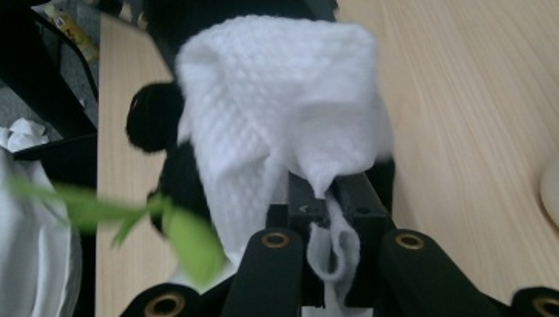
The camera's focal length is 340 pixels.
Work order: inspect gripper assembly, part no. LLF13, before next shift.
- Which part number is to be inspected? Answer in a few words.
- Part no. LLF13
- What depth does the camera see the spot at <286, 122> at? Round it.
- 9 cm
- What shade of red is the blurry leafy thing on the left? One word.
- Green
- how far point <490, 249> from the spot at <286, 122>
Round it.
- 20 cm
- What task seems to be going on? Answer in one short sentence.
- A gripper seems to be handling a white knitted item on a table.
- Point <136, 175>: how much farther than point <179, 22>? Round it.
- 11 cm
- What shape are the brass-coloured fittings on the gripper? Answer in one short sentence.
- They are round rings.
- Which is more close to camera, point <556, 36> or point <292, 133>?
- Point <292, 133>
